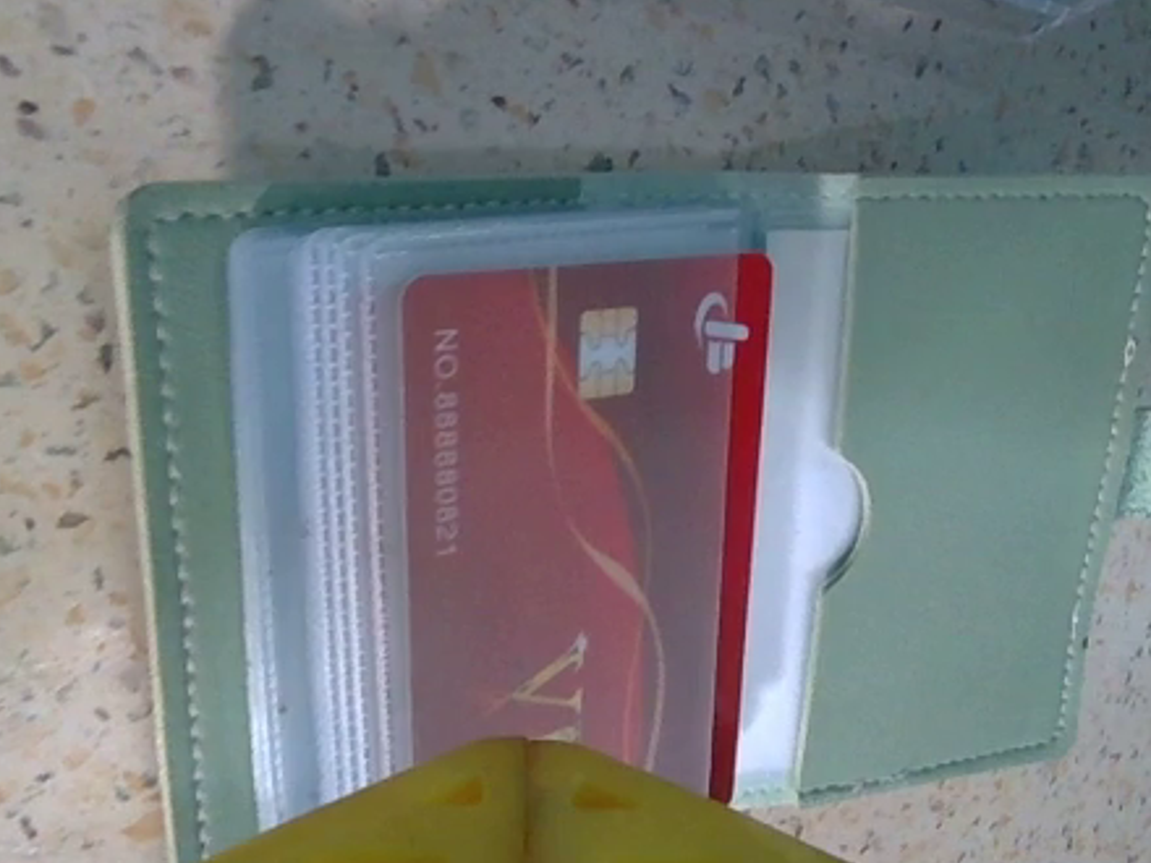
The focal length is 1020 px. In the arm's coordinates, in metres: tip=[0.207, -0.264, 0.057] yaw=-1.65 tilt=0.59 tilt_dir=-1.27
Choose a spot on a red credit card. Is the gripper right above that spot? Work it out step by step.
Red credit card: pixel (566, 506)
Where the gripper would land: (376, 648)
Offset right in the image ≈ 0.025 m
Offset up in the image ≈ 0.014 m
Image right, in the arm's axes = (cos(yaw), sin(yaw)) = (cos(-1.65), sin(-1.65)) = (-0.079, -0.997)
Image up, in the arm's axes = (-sin(yaw), cos(yaw)) = (0.997, -0.079)
Move = offset right × image right + offset up × image up = 0.025 × (-0.079, -0.997) + 0.014 × (0.997, -0.079) = (0.012, -0.026) m
New position = tip + move = (0.207, -0.264) + (0.012, -0.026) = (0.219, -0.290) m
Length of the move = √(0.012² + (-0.026)²) = 0.029 m
Lined up (within 0.02 m)? 0.029 ≥ 0.02, so no
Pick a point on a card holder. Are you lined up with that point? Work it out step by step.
Card holder: pixel (984, 506)
Where the gripper would land: (376, 648)
Offset right in the image ≈ 0.107 m
Offset up in the image ≈ 0.000 m
Image right, in the arm's axes = (cos(yaw), sin(yaw)) = (cos(-1.65), sin(-1.65)) = (-0.079, -0.997)
Image up, in the arm's axes = (-sin(yaw), cos(yaw)) = (0.997, -0.079)
Move = offset right × image right + offset up × image up = 0.107 × (-0.079, -0.997) + 0.000 × (0.997, -0.079) = (-0.008, -0.107) m
New position = tip + move = (0.207, -0.264) + (-0.008, -0.107) = (0.199, -0.371) m
Length of the move = √((-0.008)² + (-0.107)²) = 0.107 m
Lined up (within 0.02 m)? 0.107 ≥ 0.02, so no
